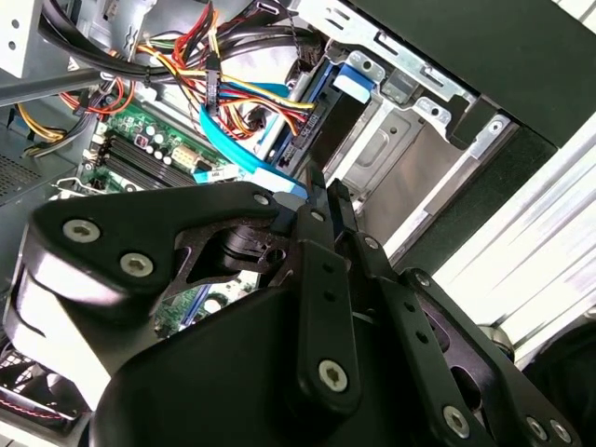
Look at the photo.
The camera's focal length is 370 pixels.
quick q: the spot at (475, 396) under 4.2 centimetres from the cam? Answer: nope
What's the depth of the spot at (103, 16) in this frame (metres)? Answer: The spot at (103, 16) sits about 0.255 metres away.
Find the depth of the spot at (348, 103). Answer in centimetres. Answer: 17.1 centimetres or so.
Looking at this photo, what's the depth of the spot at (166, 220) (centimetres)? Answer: Its depth is about 8.5 centimetres.
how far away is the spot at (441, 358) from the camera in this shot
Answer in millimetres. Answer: I'd say 82 millimetres.
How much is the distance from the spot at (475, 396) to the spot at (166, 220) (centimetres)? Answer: About 8.9 centimetres, straight-line.
